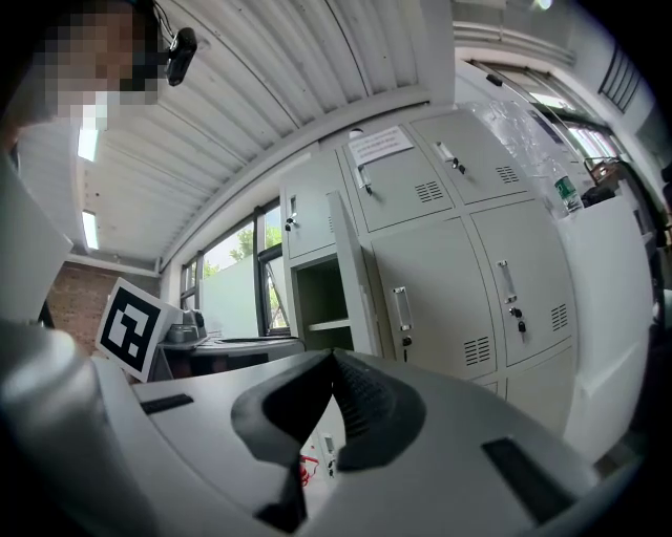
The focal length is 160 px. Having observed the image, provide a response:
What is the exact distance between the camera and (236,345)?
0.12 meters

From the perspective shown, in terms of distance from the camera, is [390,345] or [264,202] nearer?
[390,345]

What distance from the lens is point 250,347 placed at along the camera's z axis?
0.12 metres

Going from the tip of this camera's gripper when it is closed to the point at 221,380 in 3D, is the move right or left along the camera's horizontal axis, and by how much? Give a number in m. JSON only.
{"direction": "left", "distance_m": 0.043}

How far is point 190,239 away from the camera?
6.610ft

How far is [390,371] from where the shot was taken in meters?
0.07

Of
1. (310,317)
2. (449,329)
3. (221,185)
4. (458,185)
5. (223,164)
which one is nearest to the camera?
(449,329)

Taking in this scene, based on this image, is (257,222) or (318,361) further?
(257,222)

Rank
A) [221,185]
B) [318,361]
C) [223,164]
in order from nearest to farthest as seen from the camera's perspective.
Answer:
[318,361] → [223,164] → [221,185]

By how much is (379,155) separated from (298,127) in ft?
4.42

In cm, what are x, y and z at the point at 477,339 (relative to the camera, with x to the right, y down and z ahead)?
(34.0, 16.6, 28.8)

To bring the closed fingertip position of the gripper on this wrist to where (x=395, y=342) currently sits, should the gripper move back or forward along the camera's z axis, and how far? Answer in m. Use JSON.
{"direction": "forward", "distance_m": 0.258}

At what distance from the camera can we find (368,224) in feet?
1.50

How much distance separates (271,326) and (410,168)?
1625 mm

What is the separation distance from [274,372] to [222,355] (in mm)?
75

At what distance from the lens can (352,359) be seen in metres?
0.10

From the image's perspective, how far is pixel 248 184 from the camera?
5.018ft

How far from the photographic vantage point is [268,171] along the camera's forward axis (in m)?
1.44

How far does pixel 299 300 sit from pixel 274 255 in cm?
115.8

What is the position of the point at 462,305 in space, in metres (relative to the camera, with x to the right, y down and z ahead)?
(0.306, 0.086, 0.319)

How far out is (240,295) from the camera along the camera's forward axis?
5.613 feet

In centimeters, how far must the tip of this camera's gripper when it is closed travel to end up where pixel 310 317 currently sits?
48.2

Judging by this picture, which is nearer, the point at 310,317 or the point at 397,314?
the point at 397,314

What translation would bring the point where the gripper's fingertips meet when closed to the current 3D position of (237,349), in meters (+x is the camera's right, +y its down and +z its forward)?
(-0.076, 0.014, 0.007)

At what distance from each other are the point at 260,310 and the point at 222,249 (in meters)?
1.42

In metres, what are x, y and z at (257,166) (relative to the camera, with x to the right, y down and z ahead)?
(-0.804, -1.074, 1.362)

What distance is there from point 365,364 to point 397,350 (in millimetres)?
337
